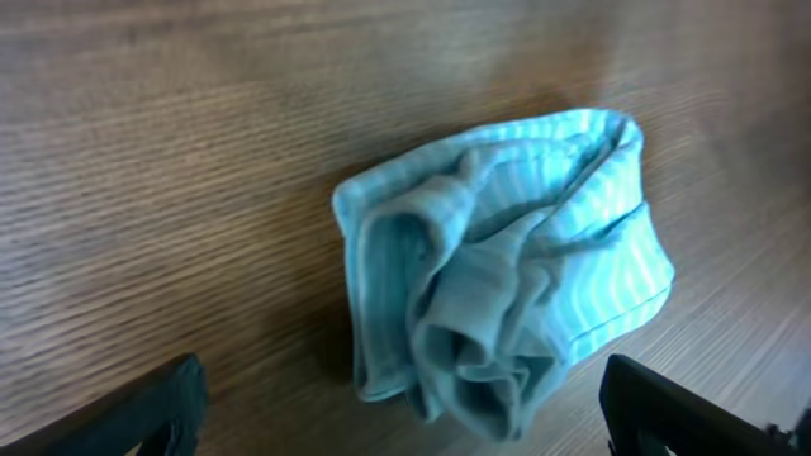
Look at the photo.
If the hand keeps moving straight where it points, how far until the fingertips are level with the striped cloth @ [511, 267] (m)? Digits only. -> 0.051
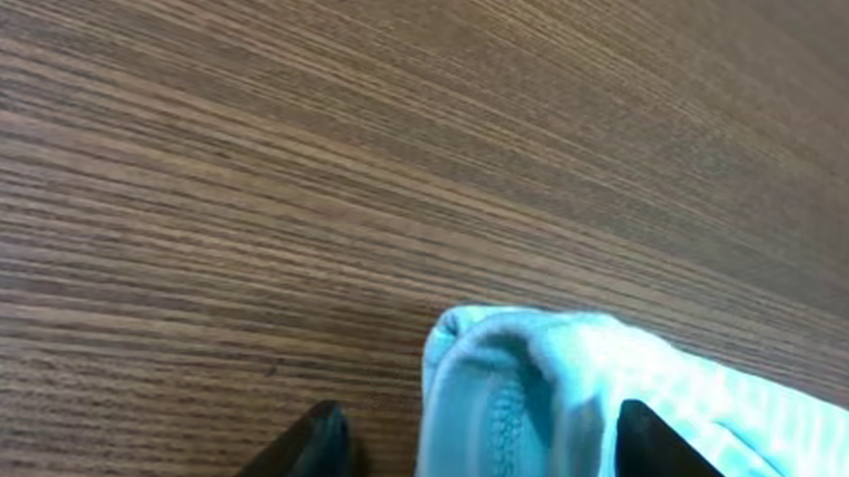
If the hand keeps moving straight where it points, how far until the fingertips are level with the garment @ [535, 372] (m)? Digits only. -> 0.018
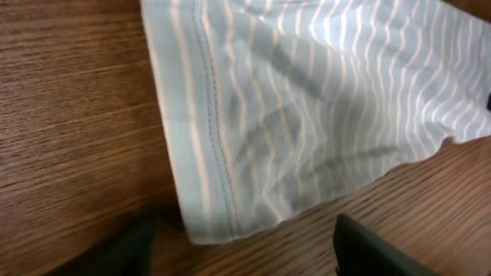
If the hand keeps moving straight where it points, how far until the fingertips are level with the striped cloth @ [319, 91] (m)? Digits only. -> 0.056
